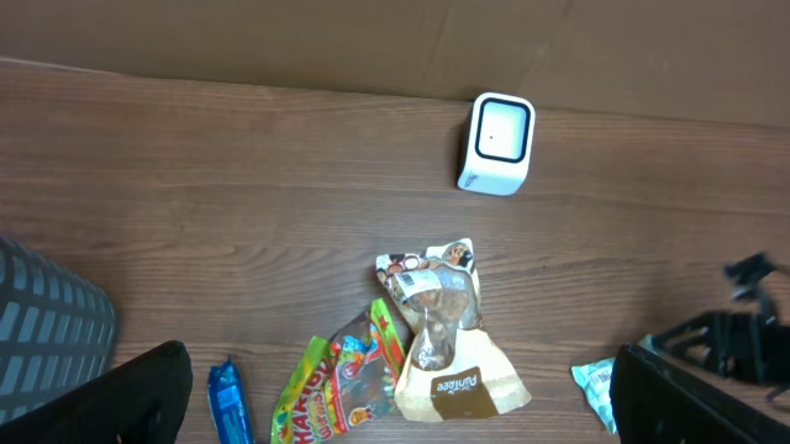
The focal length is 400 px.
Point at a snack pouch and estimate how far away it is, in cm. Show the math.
Position in the image: (459, 382)
Endpoints: (432, 246), (466, 417)
Span in the image = sqrt((466 - 432)**2 + (417 - 246)**2) = 174 px
Physical span ~ 21.0 cm
Distance from the camera = focal length * physical span / span in the image = 400 * 21.0 / 174 = 48.3 cm
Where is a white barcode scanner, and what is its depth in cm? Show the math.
Position in the image: (498, 141)
Endpoints: (489, 192), (503, 95)
Span in the image = sqrt((503 - 489)**2 + (192 - 95)**2) = 98 px
Physical span ~ 13.7 cm
Distance from the camera = focal length * physical span / span in the image = 400 * 13.7 / 98 = 55.9 cm
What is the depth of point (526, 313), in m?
0.552
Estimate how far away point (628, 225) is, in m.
0.622
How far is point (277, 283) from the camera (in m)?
0.517
